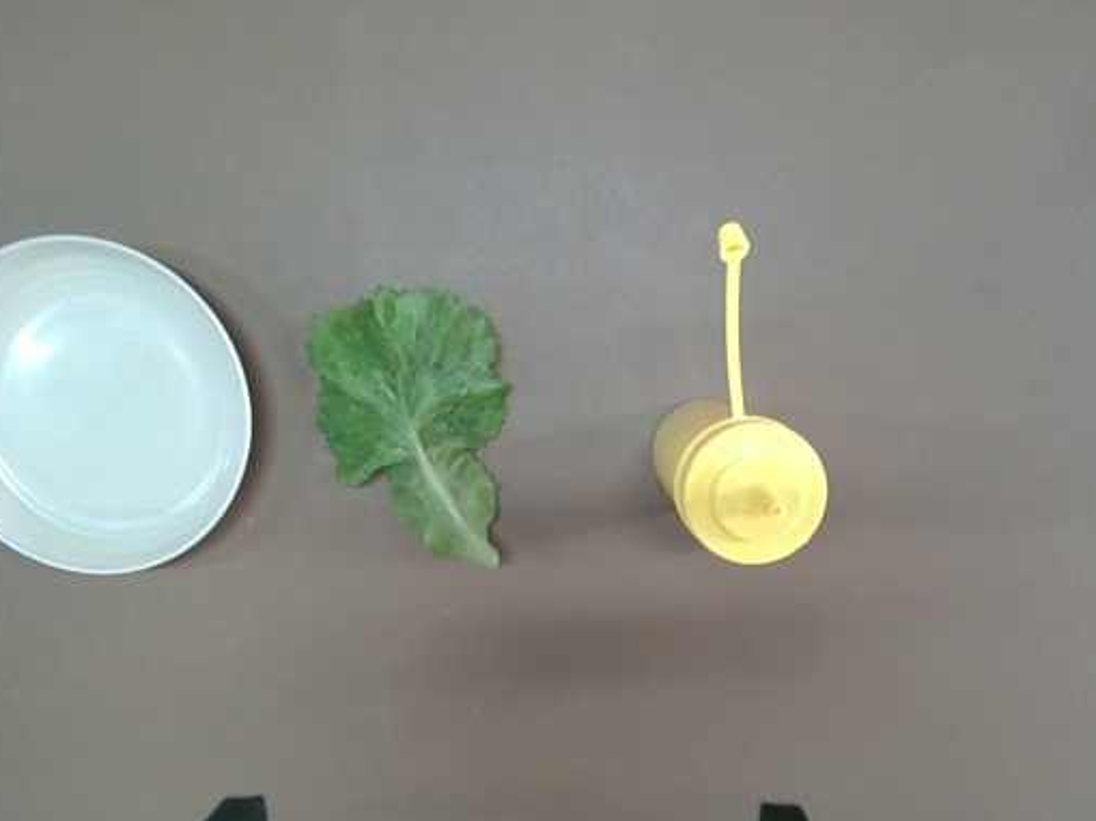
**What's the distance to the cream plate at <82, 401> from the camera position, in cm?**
Roughly 50.9cm.

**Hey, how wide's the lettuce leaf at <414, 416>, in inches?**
About 4.4in.

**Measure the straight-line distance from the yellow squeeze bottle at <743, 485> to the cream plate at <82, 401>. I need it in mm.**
About 411mm, straight-line.

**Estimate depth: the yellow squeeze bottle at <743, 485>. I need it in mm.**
About 344mm from the camera.

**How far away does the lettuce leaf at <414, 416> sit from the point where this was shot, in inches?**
Estimated at 19.5in.

